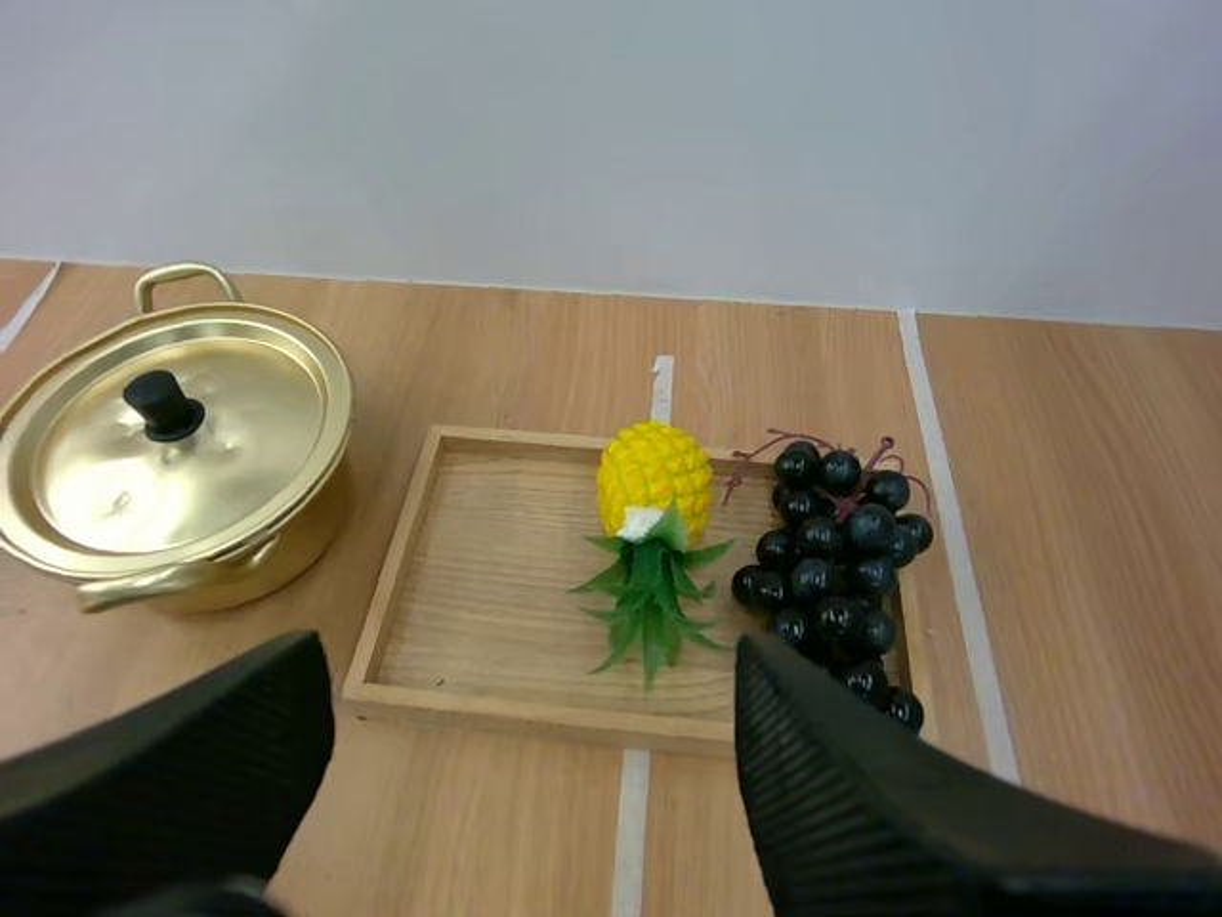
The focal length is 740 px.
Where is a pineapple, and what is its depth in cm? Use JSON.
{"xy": [655, 488], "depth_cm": 34.4}
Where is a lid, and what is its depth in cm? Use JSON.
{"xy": [172, 440], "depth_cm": 34.6}
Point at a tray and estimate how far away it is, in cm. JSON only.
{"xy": [497, 574], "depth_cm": 38.2}
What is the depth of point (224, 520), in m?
0.328
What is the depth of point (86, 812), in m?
0.066
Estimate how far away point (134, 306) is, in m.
0.519
